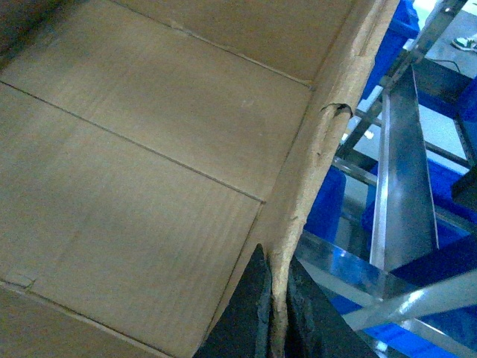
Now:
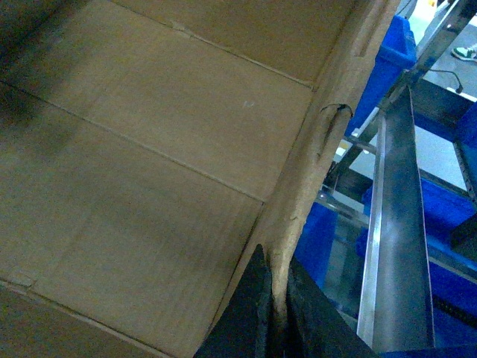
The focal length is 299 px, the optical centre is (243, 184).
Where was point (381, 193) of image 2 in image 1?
[388, 157]
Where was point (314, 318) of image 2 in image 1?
on the gripper
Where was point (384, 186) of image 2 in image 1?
[389, 151]
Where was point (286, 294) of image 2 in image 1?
on the gripper
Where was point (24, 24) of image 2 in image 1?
out of view
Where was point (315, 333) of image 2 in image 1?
on the gripper
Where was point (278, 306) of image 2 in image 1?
on the gripper
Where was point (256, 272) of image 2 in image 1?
on the gripper
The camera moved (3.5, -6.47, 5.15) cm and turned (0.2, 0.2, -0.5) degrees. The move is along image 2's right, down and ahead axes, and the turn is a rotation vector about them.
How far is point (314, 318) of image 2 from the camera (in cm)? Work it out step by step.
In image 1: it moves with the camera, so can't triangulate
Depth ≈ 6.8 cm
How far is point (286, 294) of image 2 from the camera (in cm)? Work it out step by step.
In image 1: it moves with the camera, so can't triangulate
Depth ≈ 7.8 cm
